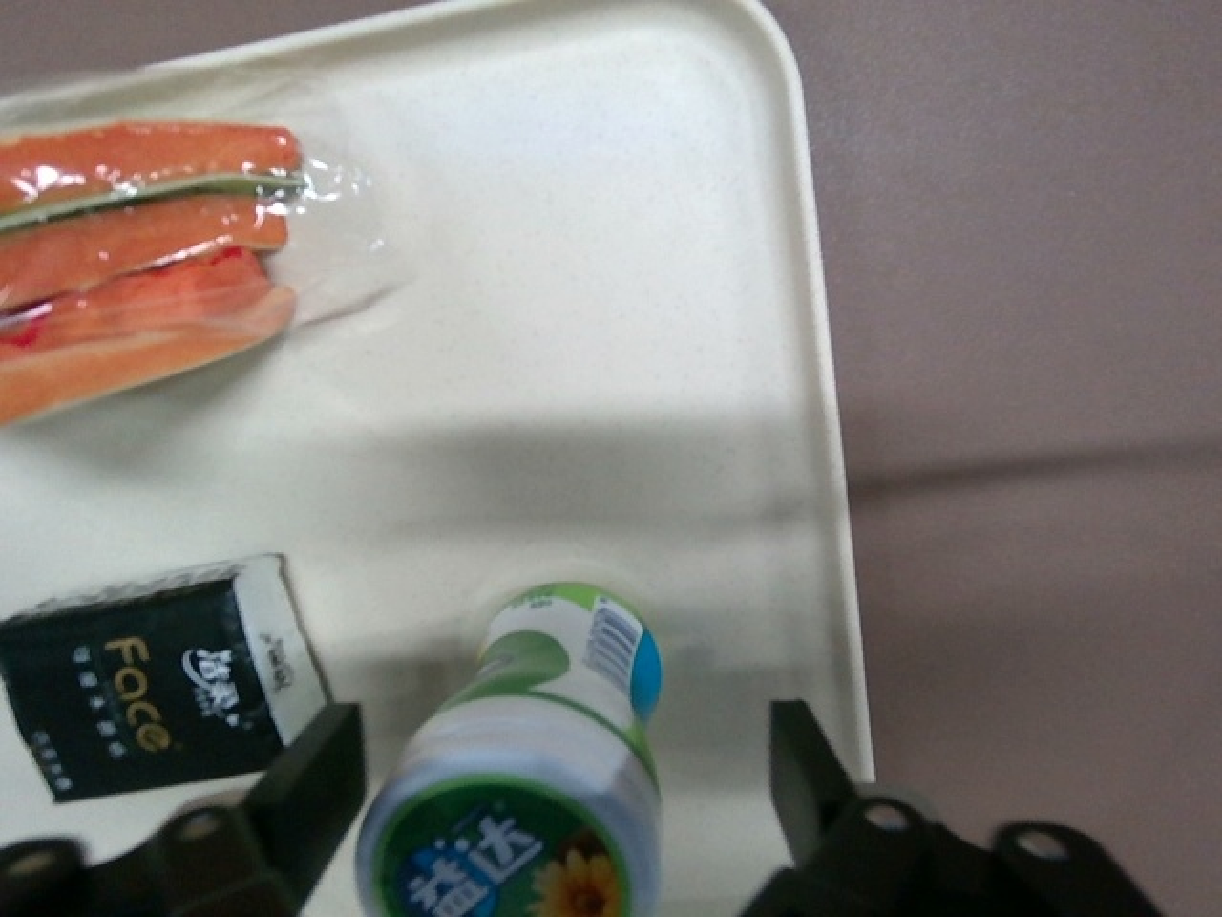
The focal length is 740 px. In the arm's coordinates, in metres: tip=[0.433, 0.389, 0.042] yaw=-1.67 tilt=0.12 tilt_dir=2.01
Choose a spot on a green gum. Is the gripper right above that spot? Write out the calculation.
Green gum: pixel (545, 782)
Going straight down, the gripper lands at: (573, 712)
Offset right in the picture ≈ 0.001 m
Offset up in the picture ≈ 0.007 m, ignoring height (the point only appears below the landing spot because of the viewpoint)
Picture right, in the arm's axes = (cos(yaw), sin(yaw)) = (cos(-1.67), sin(-1.67)) = (-0.099, -0.995)
Picture up, in the arm's axes = (-sin(yaw), cos(yaw)) = (0.995, -0.099)
Move = offset right · picture right + offset up · picture up = 0.001 · (-0.099, -0.995) + 0.007 · (0.995, -0.099) = (0.007, -0.002) m
Target = tip + move = (0.433, 0.389) + (0.007, -0.002) = (0.440, 0.387) m
Distance to move = √(0.007² + (-0.002)²) = 0.007 m
Lined up (within 0.02 m)? 0.007 < 0.02, so yes
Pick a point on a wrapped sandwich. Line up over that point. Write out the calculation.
Wrapped sandwich: pixel (134, 232)
Going straight down, the gripper lands at: (573, 712)
Offset right in the picture ≈ -0.085 m
Offset up in the picture ≈ 0.101 m
Picture right, in the arm's axes = (cos(yaw), sin(yaw)) = (cos(-1.67), sin(-1.67)) = (-0.099, -0.995)
Picture up, in the arm's axes = (-sin(yaw), cos(yaw)) = (0.995, -0.099)
Move = offset right · picture right + offset up · picture up = -0.085 · (-0.099, -0.995) + 0.101 · (0.995, -0.099) = (0.109, 0.075) m
Target = tip + move = (0.433, 0.389) + (0.109, 0.075) = (0.542, 0.464) m
Distance to move = √(0.109² + 0.075²) = 0.132 m
Lined up to begin with (within 0.02 m)? 0.132 ≥ 0.02, so no
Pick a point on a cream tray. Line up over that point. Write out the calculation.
Cream tray: pixel (629, 287)
Going straight down, the gripper lands at: (573, 712)
Offset right in the picture ≈ 0.009 m
Offset up in the picture ≈ 0.088 m
Picture right, in the arm's axes = (cos(yaw), sin(yaw)) = (cos(-1.67), sin(-1.67)) = (-0.099, -0.995)
Picture up, in the arm's axes = (-sin(yaw), cos(yaw)) = (0.995, -0.099)
Move = offset right · picture right + offset up · picture up = 0.009 · (-0.099, -0.995) + 0.088 · (0.995, -0.099) = (0.087, -0.018) m
Target = tip + move = (0.433, 0.389) + (0.087, -0.018) = (0.520, 0.371) m
Distance to move = √(0.087² + (-0.018)²) = 0.089 m
Lined up to begin with (within 0.02 m)? 0.089 ≥ 0.02, so no
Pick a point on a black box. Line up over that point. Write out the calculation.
Black box: pixel (155, 698)
Going straight down, the gripper lands at: (573, 712)
Offset right in the picture ≈ -0.111 m
Offset up in the picture ≈ -0.010 m
Picture right, in the arm's axes = (cos(yaw), sin(yaw)) = (cos(-1.67), sin(-1.67)) = (-0.099, -0.995)
Picture up, in the arm's axes = (-sin(yaw), cos(yaw)) = (0.995, -0.099)
Move = offset right · picture right + offset up · picture up = -0.111 · (-0.099, -0.995) + (-0.010) · (0.995, -0.099) = (0.001, 0.111) m
Target = tip + move = (0.433, 0.389) + (0.001, 0.111) = (0.434, 0.500) m
Distance to move = √(0.001² + 0.111²) = 0.111 m
Lined up to begin with (within 0.02 m)? 0.111 ≥ 0.02, so no
